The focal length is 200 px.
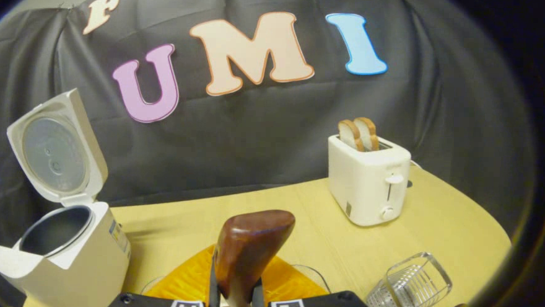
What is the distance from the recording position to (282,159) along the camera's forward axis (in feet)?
2.268

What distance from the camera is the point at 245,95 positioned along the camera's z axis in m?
0.624

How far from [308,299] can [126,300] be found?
3.26 inches

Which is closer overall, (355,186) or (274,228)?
(274,228)

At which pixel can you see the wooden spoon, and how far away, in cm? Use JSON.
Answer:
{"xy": [245, 255], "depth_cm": 7.2}

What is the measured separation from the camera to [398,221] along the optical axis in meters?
0.372

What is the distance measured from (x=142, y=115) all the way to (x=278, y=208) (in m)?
0.581

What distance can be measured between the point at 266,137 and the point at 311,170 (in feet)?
0.687

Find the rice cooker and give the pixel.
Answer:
[72, 267]

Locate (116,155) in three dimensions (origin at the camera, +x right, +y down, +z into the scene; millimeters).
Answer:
(-606, -3, 606)

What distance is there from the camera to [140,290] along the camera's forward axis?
22.4 cm

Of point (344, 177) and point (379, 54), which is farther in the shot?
point (379, 54)

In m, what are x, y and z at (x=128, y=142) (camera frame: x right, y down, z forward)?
(-0.534, -0.058, 0.606)

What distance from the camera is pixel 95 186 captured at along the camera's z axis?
25.9 cm

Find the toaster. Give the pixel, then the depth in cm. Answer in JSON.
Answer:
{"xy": [368, 180], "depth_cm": 34.0}

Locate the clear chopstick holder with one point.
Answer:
[409,289]

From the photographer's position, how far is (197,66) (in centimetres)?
57.6

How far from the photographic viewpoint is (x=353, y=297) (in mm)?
64

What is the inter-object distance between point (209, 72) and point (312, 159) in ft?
1.593

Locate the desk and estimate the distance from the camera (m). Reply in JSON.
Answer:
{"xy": [186, 224], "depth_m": 0.454}

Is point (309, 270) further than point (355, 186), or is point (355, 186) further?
point (355, 186)

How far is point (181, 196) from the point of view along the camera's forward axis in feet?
2.287
